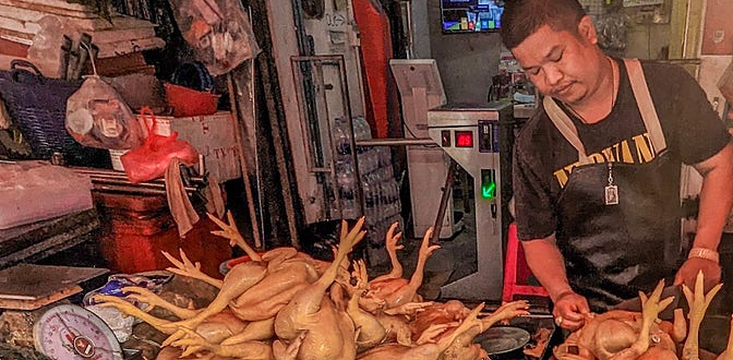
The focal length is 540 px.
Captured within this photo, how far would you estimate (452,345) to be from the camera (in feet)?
7.22

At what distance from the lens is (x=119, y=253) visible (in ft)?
15.4

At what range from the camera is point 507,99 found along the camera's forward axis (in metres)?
8.36

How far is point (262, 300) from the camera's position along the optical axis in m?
2.29

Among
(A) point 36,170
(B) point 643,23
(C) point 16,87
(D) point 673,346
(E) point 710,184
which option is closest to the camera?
(D) point 673,346

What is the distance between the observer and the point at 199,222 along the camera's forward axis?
16.4ft

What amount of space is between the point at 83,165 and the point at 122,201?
87 cm

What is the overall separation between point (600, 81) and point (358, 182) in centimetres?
358

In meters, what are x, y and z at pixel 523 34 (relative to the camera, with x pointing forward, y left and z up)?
(2.48, -0.74, 0.67)

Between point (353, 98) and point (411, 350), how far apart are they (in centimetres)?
588

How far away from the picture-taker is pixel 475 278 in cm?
539

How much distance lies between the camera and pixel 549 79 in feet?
8.24

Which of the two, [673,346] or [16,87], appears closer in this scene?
[673,346]

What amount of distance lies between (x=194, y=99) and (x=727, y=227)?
16.8 feet

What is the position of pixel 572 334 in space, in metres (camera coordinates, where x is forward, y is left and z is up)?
(1.98, -0.83, -0.62)

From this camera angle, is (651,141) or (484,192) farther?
(484,192)

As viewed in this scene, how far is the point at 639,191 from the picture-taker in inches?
109

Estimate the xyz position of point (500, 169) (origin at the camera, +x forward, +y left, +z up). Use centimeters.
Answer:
(480, -125, 10)

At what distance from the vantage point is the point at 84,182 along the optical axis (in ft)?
15.0

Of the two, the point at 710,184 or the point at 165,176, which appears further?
the point at 165,176

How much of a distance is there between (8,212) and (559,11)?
11.3ft

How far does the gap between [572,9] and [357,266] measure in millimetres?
1552

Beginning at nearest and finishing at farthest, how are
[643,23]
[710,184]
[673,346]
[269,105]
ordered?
[673,346] → [710,184] → [269,105] → [643,23]
